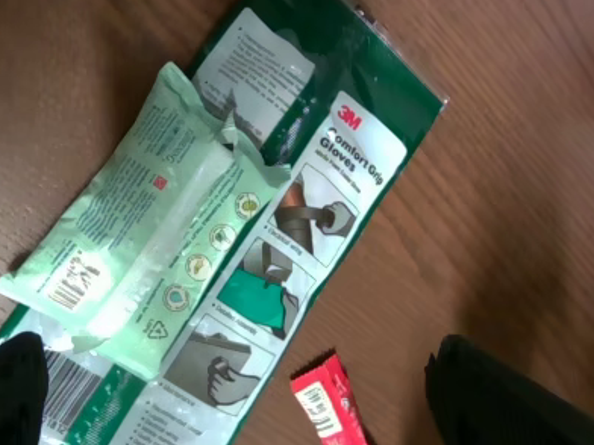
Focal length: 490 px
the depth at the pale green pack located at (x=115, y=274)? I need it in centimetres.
21.7

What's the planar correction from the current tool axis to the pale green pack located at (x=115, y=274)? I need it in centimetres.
left by 5.2, then down by 5.8

